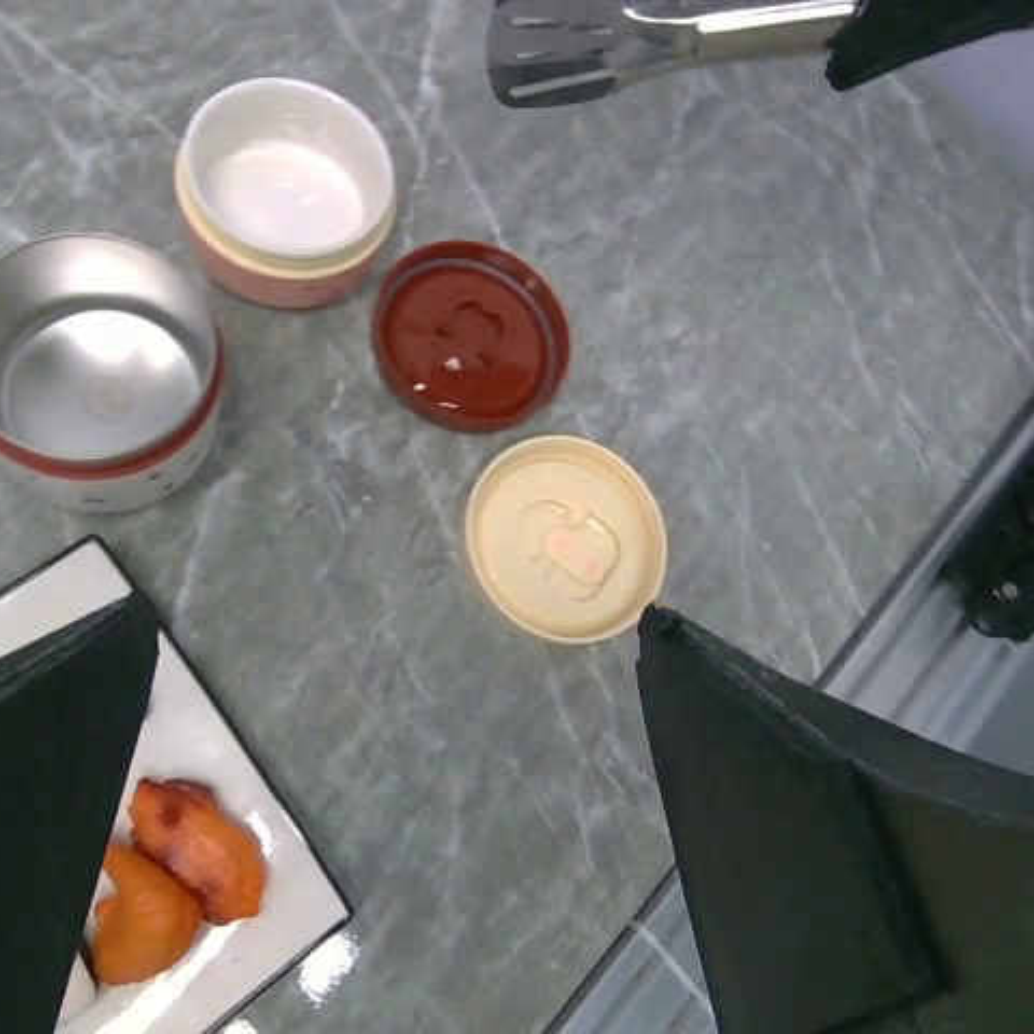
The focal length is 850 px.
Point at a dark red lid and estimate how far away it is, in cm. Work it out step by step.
Position in the image: (470, 332)
Endpoints: (373, 336), (567, 336)
Size in the image = 567 - 373 = 194 px
True size ≈ 11.7 cm
Distance = focal length * true size / size in the image = 850 * 11.7 / 194 = 51.3 cm
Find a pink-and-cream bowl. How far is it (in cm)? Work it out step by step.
Position in the image: (285, 184)
Endpoints: (285, 80), (285, 306)
Size in the image = 306 - 80 = 226 px
True size ≈ 12.1 cm
Distance = focal length * true size / size in the image = 850 * 12.1 / 226 = 45.5 cm
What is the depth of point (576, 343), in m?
0.518
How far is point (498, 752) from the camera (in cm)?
44.0
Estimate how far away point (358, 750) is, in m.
0.423
